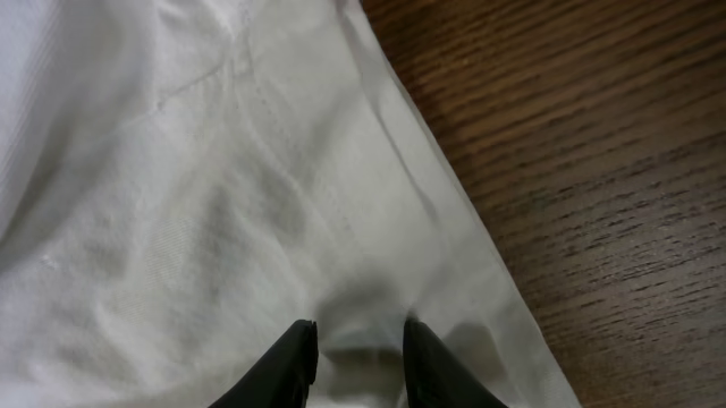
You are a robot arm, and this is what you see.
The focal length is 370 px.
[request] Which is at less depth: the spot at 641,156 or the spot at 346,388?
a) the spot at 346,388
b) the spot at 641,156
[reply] b) the spot at 641,156
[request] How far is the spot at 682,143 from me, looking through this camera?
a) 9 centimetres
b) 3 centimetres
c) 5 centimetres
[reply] a) 9 centimetres
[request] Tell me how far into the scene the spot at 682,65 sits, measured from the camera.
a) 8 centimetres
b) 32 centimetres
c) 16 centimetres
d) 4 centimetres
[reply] a) 8 centimetres
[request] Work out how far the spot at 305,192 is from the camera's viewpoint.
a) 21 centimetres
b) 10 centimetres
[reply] b) 10 centimetres
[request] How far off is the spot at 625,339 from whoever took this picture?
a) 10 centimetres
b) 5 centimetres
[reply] a) 10 centimetres
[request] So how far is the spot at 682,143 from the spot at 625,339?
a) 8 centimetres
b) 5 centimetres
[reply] b) 5 centimetres
